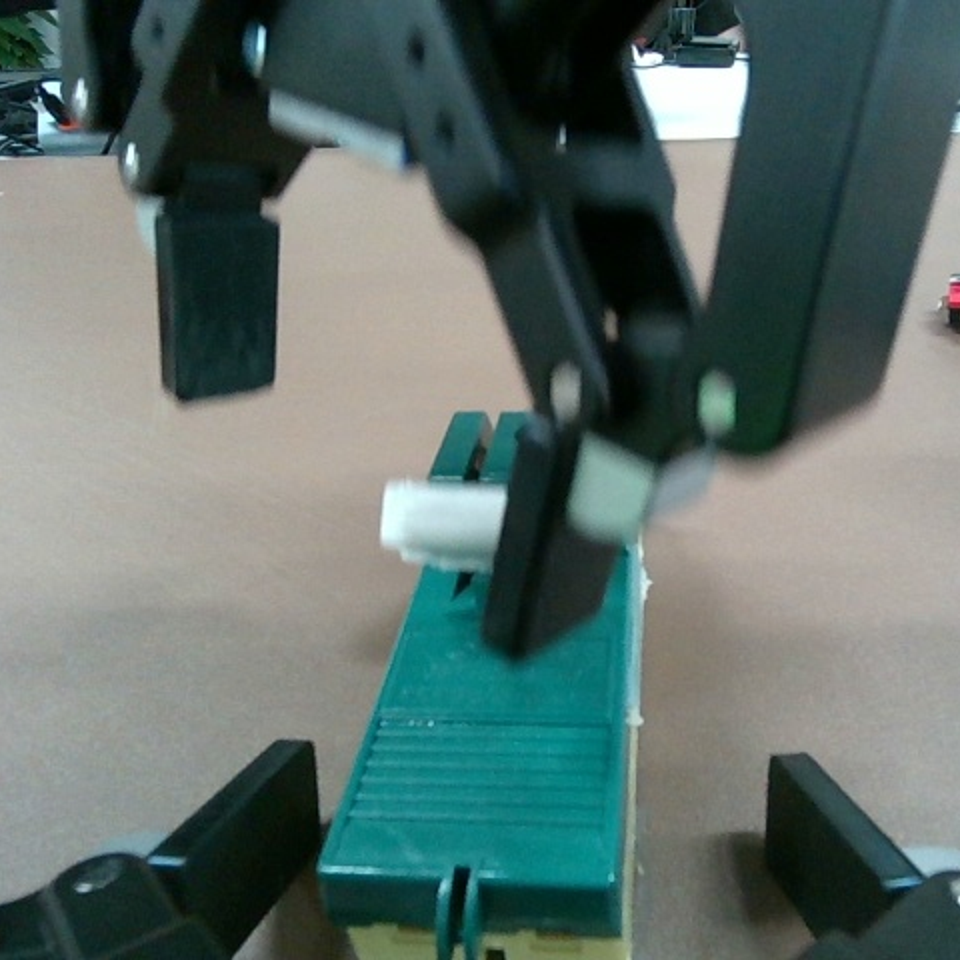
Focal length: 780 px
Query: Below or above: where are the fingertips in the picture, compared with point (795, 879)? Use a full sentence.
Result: The fingertips appear above point (795, 879) in the picture.
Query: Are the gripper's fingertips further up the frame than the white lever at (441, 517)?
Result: No.
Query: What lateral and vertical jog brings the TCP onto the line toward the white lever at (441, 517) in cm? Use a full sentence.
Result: To point right at the white lever at (441, 517), I need to shift 1.7 cm left and 6.0 cm up.
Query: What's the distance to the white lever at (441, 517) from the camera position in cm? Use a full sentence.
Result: Relative to the camera, the white lever at (441, 517) sits at a depth of 13.6 cm.
